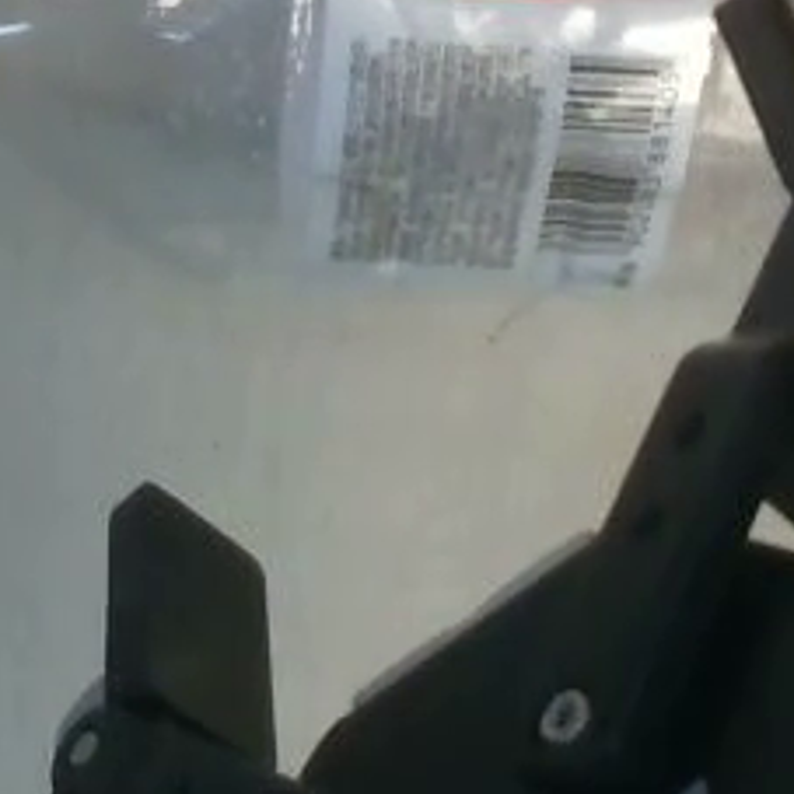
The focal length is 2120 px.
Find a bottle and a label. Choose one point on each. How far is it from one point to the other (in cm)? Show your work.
Bottle: pixel (330, 43), depth ~ 26.8 cm
Label: pixel (519, 40), depth ~ 26.7 cm
Difference in the image plane ~ 2.4 cm
Depth difference = 26.8 - 26.7 = 0.1 cm
Total distance = sqrt(difference in the image plane**2 + depth difference**2) = sqrt(2.4**2 + 0.1**2) = 2.4 cm
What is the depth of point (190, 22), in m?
0.276
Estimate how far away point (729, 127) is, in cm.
27.3
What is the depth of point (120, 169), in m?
0.310
